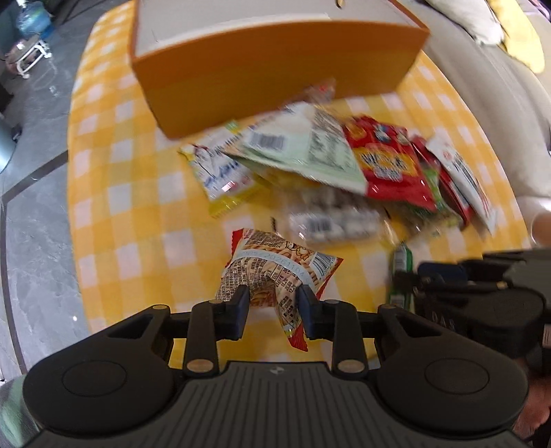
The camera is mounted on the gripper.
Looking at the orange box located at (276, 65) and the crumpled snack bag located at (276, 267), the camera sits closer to the crumpled snack bag.
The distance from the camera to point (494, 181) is 26.9 cm.
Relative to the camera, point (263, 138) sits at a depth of 17.9 cm.
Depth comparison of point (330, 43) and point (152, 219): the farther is point (152, 219).
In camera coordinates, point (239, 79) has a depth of 19.5 cm.
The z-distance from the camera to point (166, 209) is 22.7 cm.
